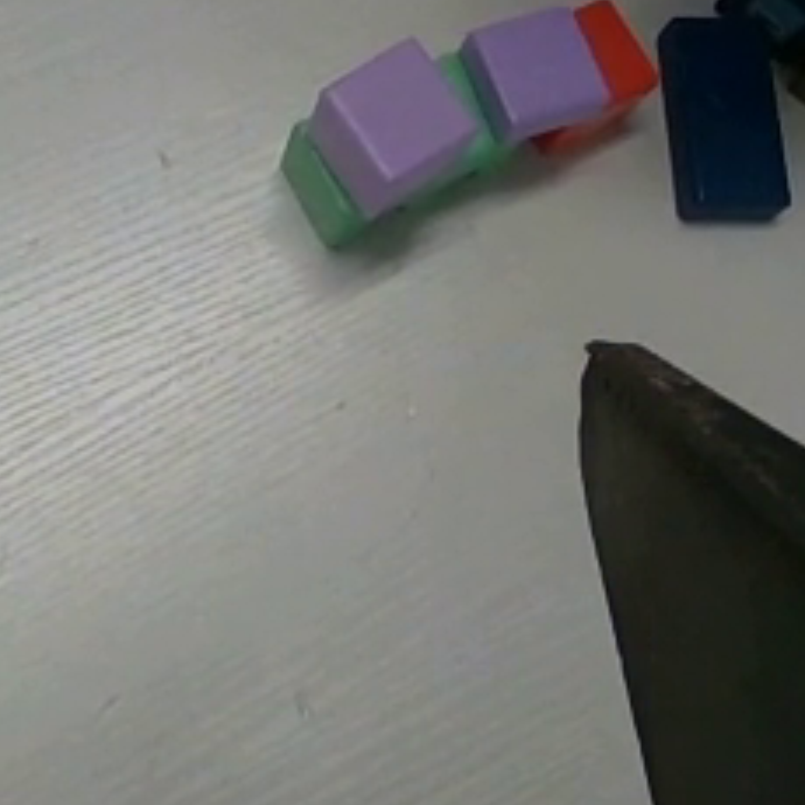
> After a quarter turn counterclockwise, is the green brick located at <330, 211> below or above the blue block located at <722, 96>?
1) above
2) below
2
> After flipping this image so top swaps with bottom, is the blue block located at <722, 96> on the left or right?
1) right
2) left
1
